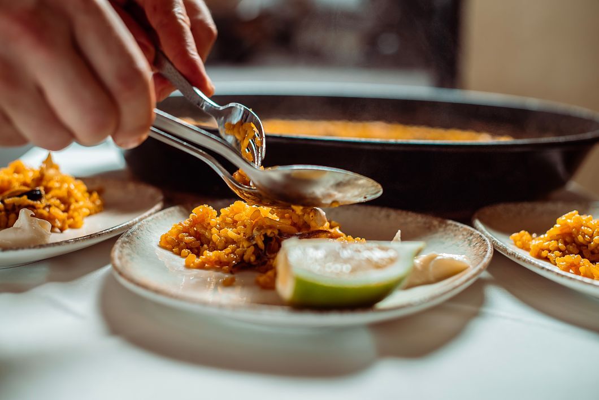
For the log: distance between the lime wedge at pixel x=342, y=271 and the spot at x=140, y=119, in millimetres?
98
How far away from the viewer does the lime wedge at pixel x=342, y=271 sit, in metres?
0.303
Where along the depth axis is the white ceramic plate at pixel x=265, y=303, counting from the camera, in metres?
0.311
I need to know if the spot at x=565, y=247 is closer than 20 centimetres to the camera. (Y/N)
N
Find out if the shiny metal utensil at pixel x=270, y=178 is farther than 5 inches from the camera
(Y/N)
Y
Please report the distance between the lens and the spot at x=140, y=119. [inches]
11.4
